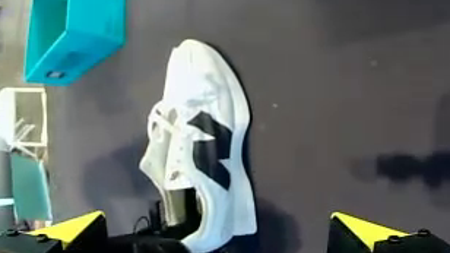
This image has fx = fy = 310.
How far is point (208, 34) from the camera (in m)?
0.466
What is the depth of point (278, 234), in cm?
36.8
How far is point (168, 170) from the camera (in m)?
0.361
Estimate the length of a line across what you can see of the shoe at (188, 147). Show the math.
Physical size ≈ 12.4 cm
Opposite edges: (147, 150), (243, 144)
Size in pixels = √((243 - 147)² + (150 - 144)²) = 96 px
